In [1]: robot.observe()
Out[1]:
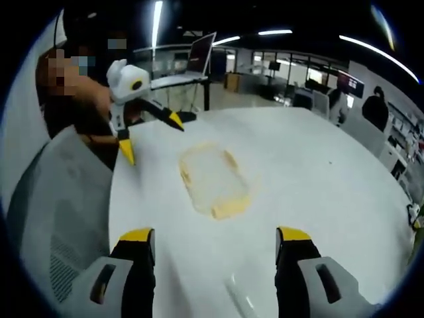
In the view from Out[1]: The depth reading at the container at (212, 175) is 28.8 centimetres.
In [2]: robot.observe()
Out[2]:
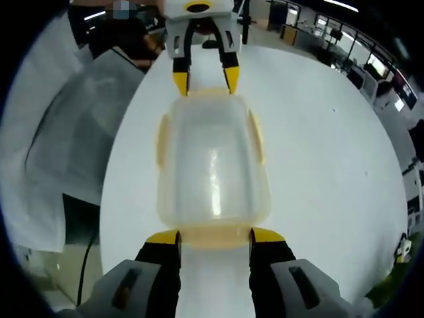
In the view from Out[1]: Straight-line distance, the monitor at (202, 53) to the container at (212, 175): 63.2 centimetres.
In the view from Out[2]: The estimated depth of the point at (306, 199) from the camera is 18.6 centimetres.
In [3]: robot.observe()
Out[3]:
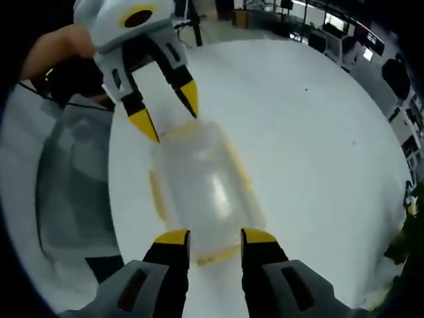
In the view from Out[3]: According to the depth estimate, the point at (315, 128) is 25.5 centimetres from the camera.
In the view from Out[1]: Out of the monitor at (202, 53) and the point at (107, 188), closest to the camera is the point at (107, 188).
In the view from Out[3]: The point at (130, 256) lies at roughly 18.3 centimetres from the camera.
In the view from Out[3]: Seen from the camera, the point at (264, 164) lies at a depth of 23.4 centimetres.
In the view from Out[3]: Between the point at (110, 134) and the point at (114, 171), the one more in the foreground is the point at (114, 171).
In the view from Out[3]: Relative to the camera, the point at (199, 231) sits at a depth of 19.9 centimetres.
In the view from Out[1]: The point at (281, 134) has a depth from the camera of 45.9 centimetres.
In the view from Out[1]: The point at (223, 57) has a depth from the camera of 461.9 centimetres.
